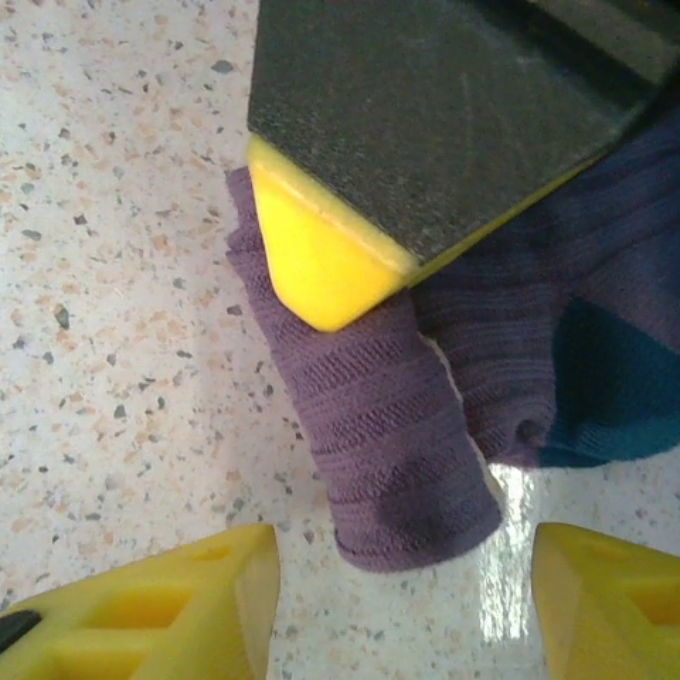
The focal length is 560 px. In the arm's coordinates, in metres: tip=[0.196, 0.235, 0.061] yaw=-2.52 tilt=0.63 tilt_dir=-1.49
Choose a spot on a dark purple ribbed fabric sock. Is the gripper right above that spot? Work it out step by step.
Dark purple ribbed fabric sock: at (582, 326)
Going straight down, the gripper lands at: (379, 531)
Error right in the image ≈ 0.074 m
Error up in the image ≈ 0.045 m
Image right, in the arm's axes = (cos(yaw), sin(yaw)) = (cos(-2.52), sin(-2.52)) = (-0.813, -0.582)
Image up, in the arm's axes = (-sin(yaw), cos(yaw)) = (0.582, -0.813)
Move = error right × image right + error up × image up = 0.074 × (-0.813, -0.582) + 0.045 × (0.582, -0.813) = (-0.034, -0.080) m
Target = tip + move = (0.196, 0.235) + (-0.034, -0.080) = (0.162, 0.155) m
Distance to move = √((-0.034)² + (-0.080)²) = 0.087 m
Lined up (within 0.02 m)? 0.087 ≥ 0.02, so no
